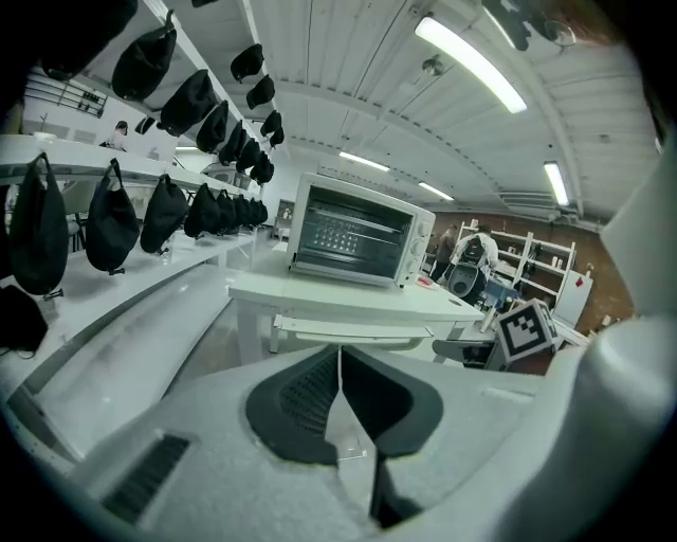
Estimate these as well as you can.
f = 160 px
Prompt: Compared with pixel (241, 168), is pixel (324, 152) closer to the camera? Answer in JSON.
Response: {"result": false}

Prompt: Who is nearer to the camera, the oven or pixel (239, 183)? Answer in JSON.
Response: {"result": "oven"}

